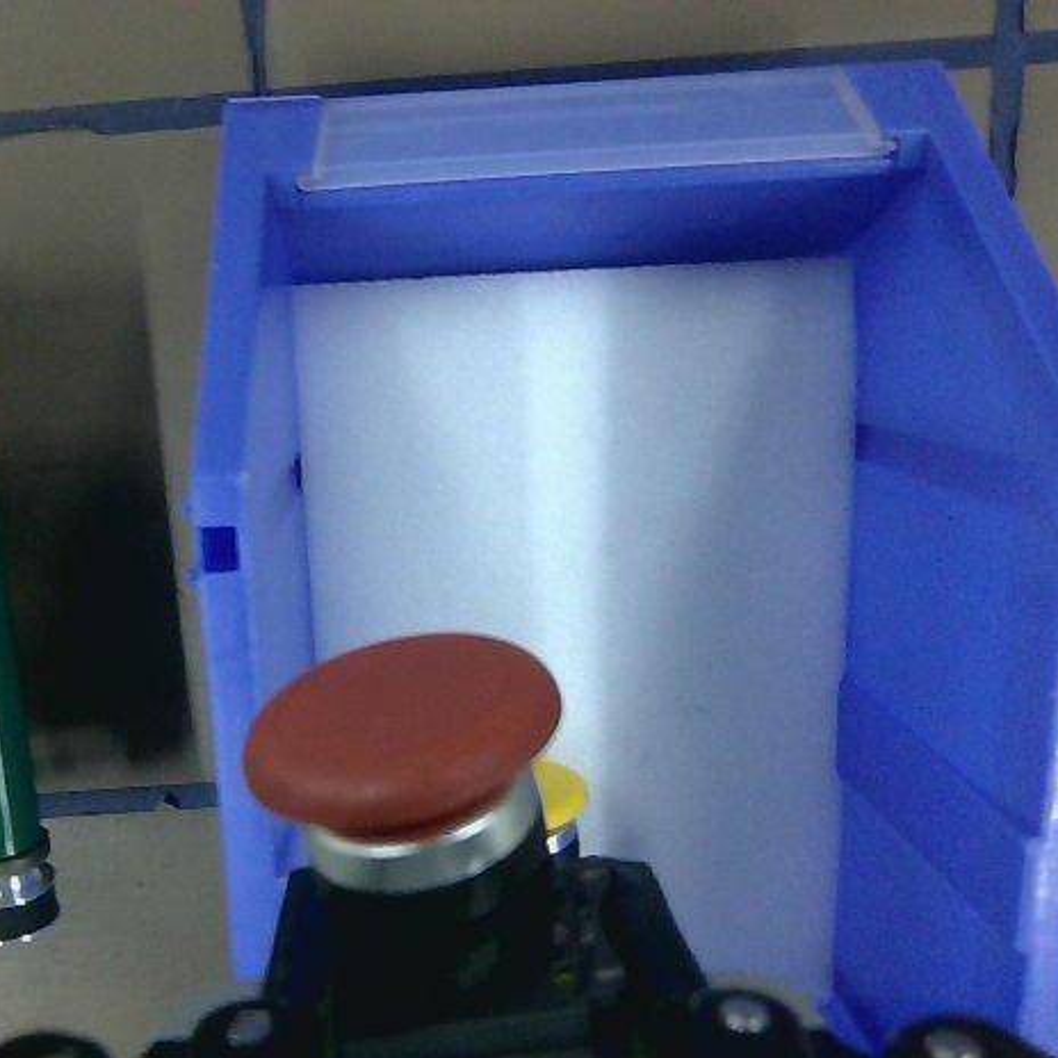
Would you say the red button is narrower than 2.2 cm? Reply YES or NO.
NO
To get the red button over to the blue bin at (983, 409), would it have to go right or left in the image?
right
Seen from the camera, does the red button appear farther or closer than the blue bin at (983, 409)?
closer
